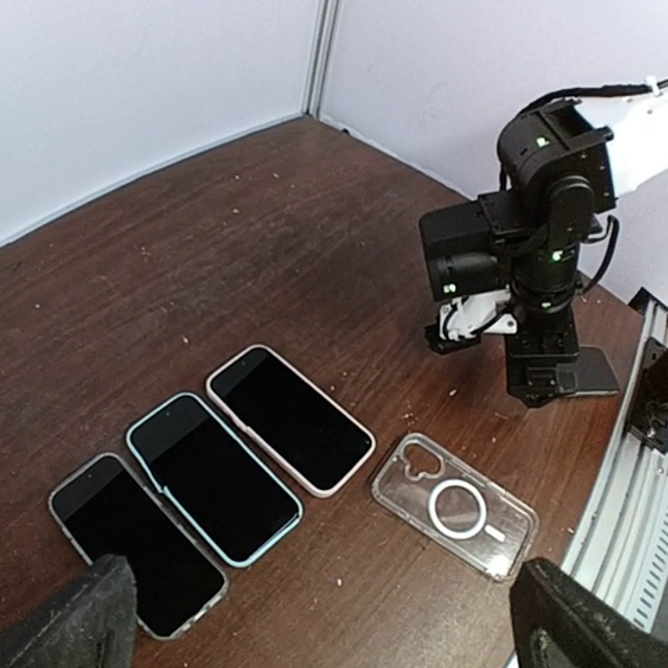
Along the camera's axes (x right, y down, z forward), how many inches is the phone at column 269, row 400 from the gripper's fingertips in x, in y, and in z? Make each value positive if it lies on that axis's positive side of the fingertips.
[-1.8, -0.3, 12.6]

